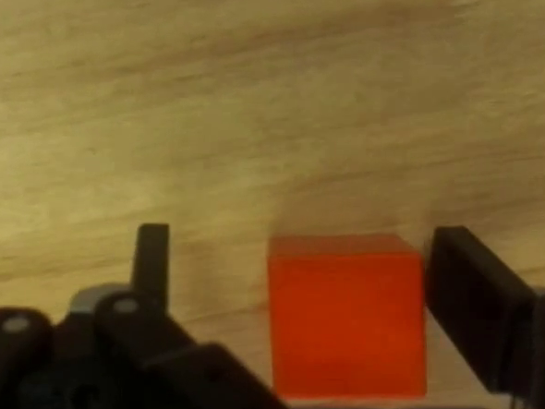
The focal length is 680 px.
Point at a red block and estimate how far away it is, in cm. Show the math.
Position in the image: (347, 323)
Opposite edges: (269, 319), (424, 316)
Size in the image = √((424 − 269)² + (319 − 316)²) = 155 px
Physical size ≈ 3.3 cm
Depth = focal length × physical size ÷ size in the image = 680 × 3.3 ÷ 155 = 14.5 cm
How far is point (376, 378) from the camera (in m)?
0.146
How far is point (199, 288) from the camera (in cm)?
18.0
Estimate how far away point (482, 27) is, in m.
0.166
